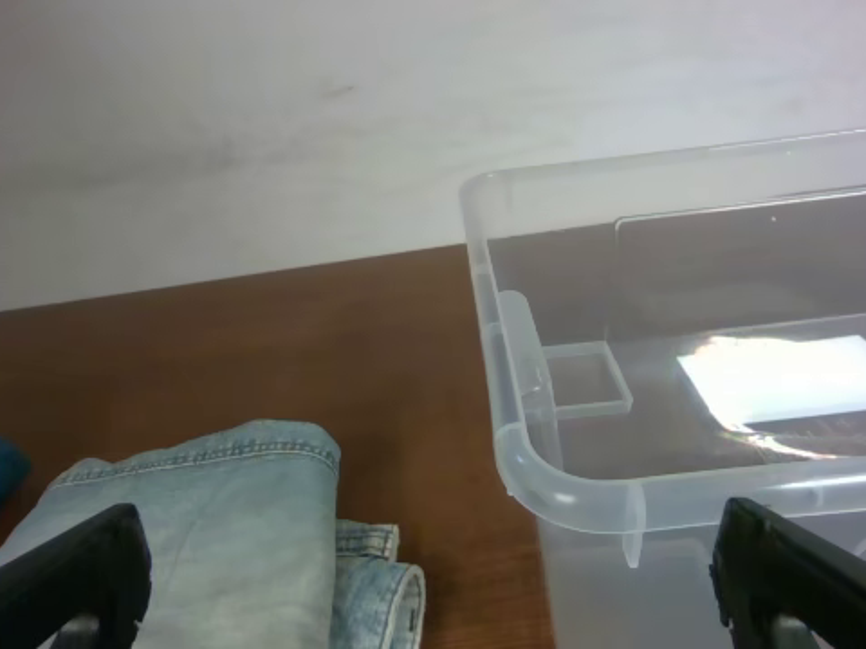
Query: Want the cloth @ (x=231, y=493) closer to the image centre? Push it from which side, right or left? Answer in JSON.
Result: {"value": "left"}
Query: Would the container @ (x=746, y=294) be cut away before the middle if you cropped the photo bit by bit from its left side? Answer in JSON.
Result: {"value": "no"}
